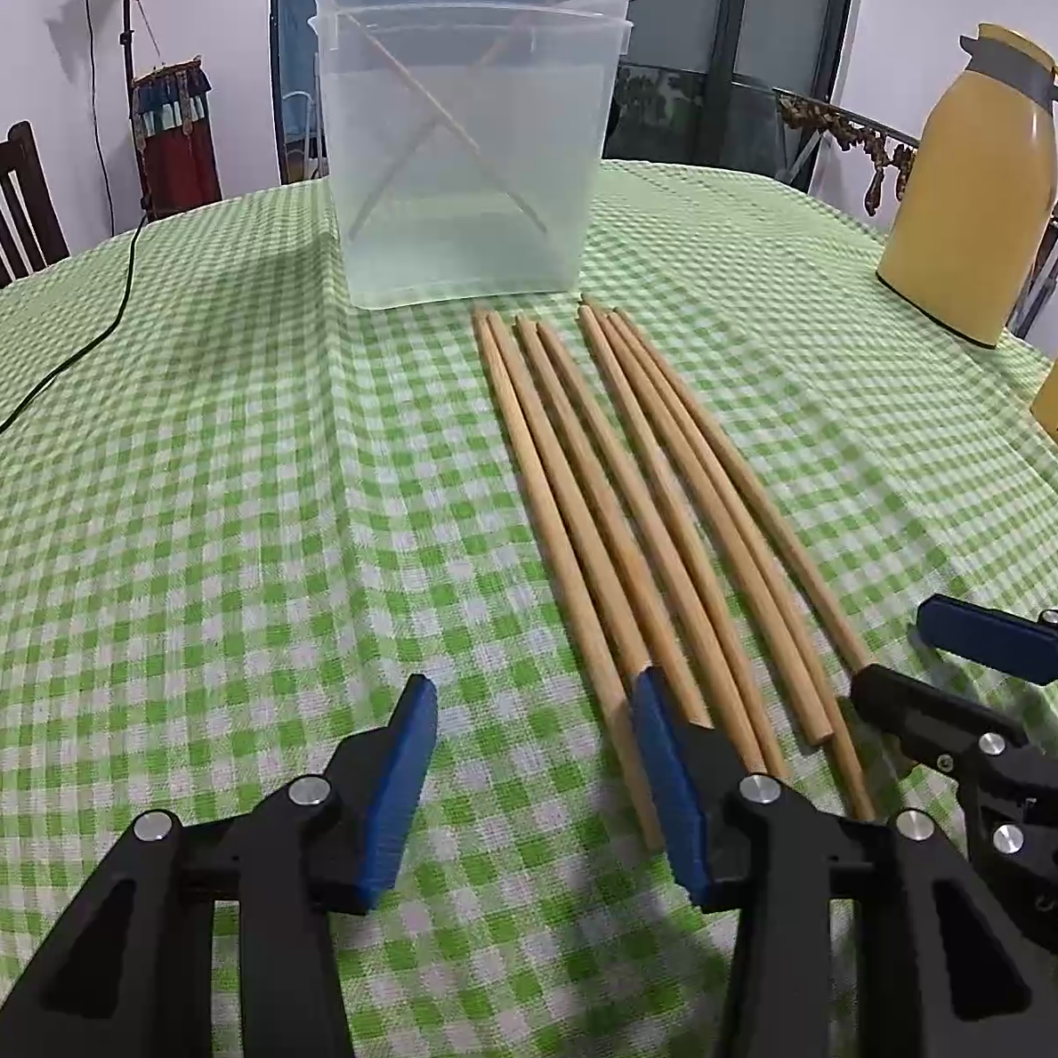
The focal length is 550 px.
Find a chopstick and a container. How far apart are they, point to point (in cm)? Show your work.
Chopstick: pixel (574, 595), depth ≈ 15.1 cm
Container: pixel (465, 85), depth ≈ 17.3 cm
Gap in the image plane ≈ 21.9 cm
Depth gap = 17.3 - 15.1 = 2.2 cm
Distance = sqrt(gap in the image plane^2 + depth gap^2) = sqrt(21.9^2 + 2.2^2) = 22.0 cm
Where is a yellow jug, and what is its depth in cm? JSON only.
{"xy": [930, 254], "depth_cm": 32.5}
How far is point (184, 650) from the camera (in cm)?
13.2
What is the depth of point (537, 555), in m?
0.161
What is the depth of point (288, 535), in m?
0.160
